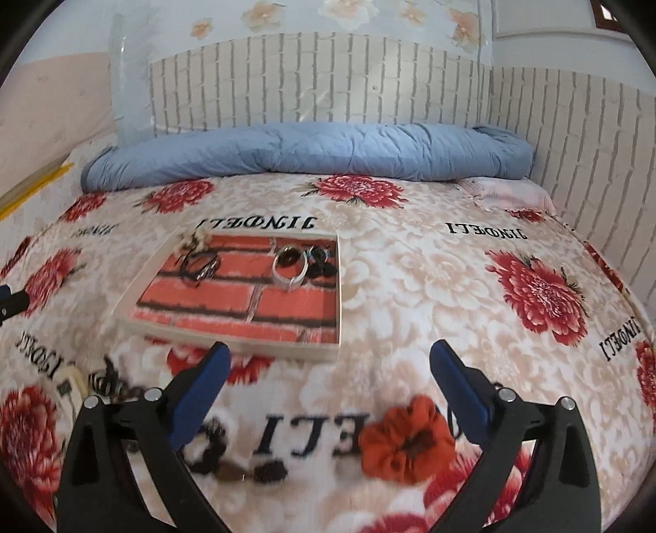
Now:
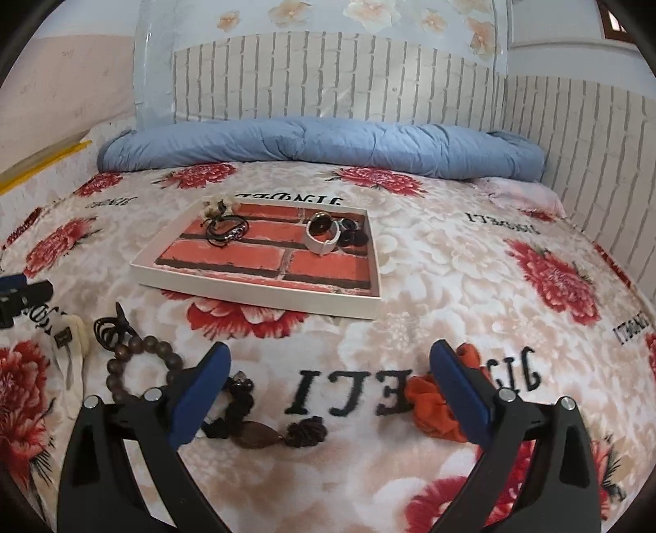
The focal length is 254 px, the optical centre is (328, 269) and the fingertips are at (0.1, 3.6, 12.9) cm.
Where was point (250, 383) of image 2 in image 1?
[222, 430]
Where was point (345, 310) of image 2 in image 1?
[307, 355]
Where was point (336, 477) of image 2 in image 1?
[296, 508]
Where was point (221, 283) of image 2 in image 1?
[192, 334]
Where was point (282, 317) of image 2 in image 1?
[250, 362]
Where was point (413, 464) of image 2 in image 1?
[365, 500]
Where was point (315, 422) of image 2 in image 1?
[277, 464]
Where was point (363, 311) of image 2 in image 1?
[326, 355]
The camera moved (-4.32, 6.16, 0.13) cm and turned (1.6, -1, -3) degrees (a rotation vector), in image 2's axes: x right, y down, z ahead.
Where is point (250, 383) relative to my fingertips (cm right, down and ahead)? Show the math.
Match in image 1: (222, 430)
Lens distortion: too large to triangulate
Depth by eye ~ 19.6 cm
Right of the camera ~ -6.8 cm
Down from the camera ~ 9.9 cm
From the fingertips = (right, down, depth) - fingertips = (-6.8, 9.9, 19.6) - (0.1, 3.6, 12.9) = (-6.9, 6.3, 6.7) cm
Between the fingers? no
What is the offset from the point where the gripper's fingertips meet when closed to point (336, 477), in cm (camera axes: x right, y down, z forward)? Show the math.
Match in image 1: (296, 508)
Lens distortion: too large to triangulate
Depth by eye ~ 13.8 cm
Right of the camera ~ 0.6 cm
Down from the camera ~ 15.2 cm
From the fingertips = (right, down, depth) - fingertips = (0.6, 15.2, 13.8) - (0.1, 3.6, 12.9) = (0.5, 11.6, 0.9) cm
Between the fingers? no
